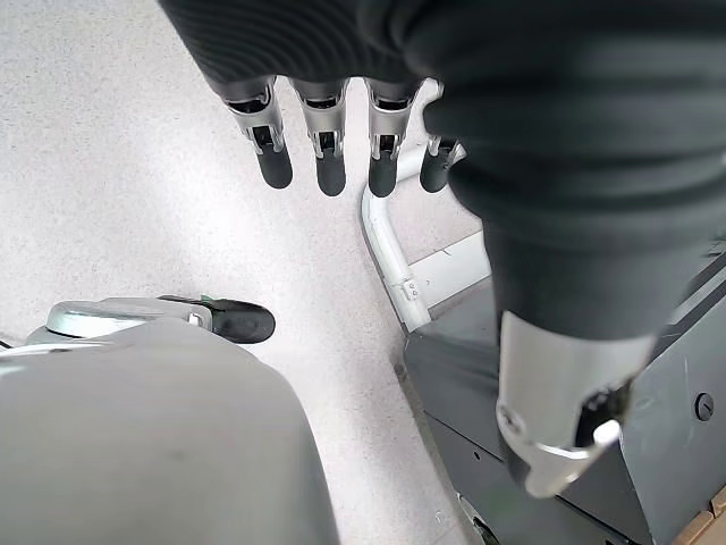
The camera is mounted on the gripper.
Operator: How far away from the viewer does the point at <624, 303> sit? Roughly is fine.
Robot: 3 inches.
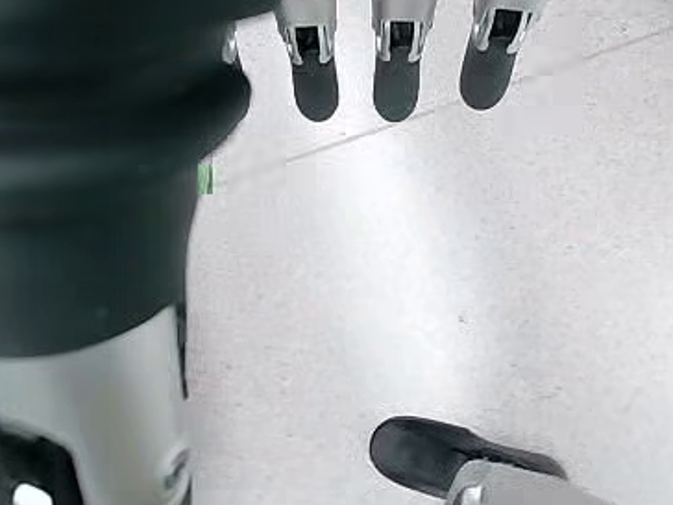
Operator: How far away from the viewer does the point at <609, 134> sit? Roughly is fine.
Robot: 22 inches.
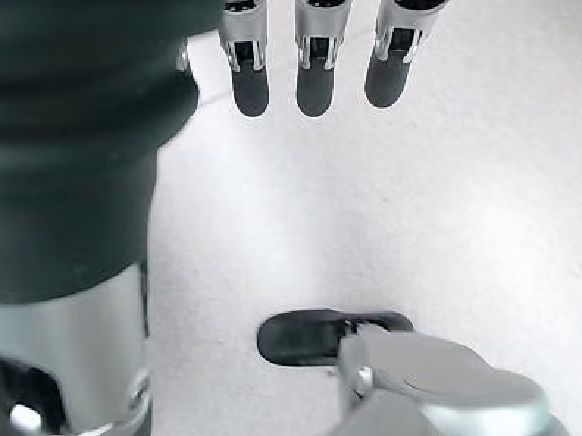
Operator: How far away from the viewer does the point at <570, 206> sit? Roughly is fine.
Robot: 21 inches.
